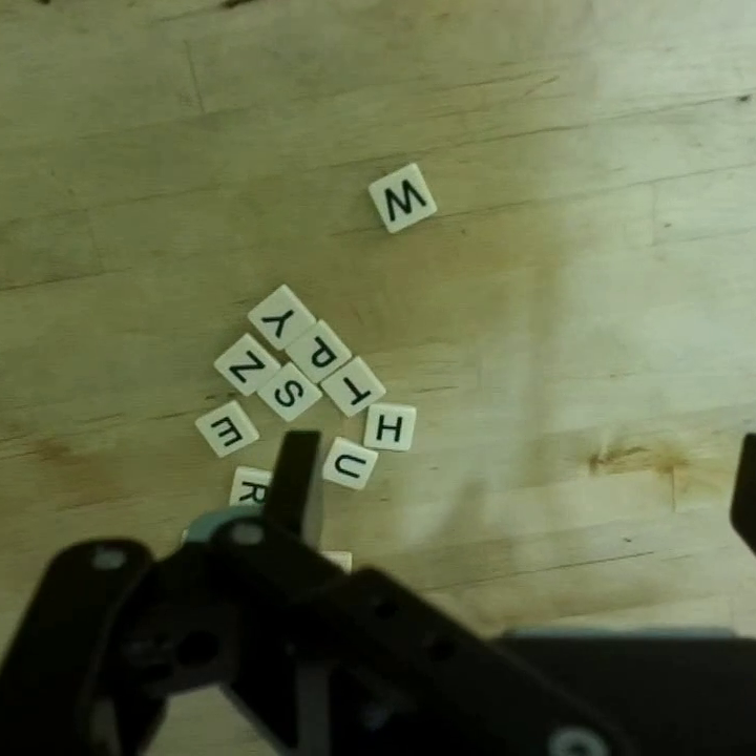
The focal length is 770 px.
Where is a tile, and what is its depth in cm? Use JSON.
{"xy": [284, 318], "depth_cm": 28.3}
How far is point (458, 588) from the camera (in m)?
0.34
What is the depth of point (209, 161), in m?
0.27
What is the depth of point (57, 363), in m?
0.29
